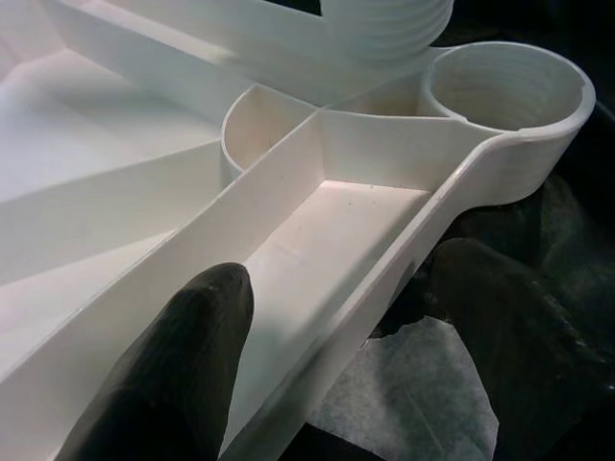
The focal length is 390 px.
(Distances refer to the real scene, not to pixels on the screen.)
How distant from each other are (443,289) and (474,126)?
5.5 cm

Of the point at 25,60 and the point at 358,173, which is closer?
the point at 358,173

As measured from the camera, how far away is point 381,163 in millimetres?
152

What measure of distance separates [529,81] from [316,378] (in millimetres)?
140

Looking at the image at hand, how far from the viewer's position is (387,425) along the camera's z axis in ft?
0.352

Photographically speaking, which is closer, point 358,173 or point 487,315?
point 487,315

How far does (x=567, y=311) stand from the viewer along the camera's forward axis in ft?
0.211

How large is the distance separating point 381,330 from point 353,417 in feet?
0.095

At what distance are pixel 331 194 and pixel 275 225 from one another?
2.7cm

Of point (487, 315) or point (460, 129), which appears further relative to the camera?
point (460, 129)

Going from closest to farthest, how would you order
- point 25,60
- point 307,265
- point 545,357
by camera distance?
point 545,357
point 307,265
point 25,60

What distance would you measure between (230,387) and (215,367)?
12 mm

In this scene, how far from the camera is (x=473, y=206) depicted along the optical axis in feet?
0.448

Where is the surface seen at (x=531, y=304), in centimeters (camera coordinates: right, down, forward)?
(3.8, 1.3, 6.7)

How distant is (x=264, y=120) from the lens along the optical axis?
0.570ft

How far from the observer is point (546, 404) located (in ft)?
0.199

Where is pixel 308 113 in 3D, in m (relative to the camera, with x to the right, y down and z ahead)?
(-0.001, -0.047, 0.157)

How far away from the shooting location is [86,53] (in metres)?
0.258

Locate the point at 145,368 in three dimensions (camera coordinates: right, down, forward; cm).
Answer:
(-2.5, 2.1, 5.8)

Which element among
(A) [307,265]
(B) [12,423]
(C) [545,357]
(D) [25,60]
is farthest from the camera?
(D) [25,60]

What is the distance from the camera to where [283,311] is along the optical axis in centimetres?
12.5

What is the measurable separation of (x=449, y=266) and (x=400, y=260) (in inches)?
0.52

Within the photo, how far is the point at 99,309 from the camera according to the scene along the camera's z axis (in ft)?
0.338
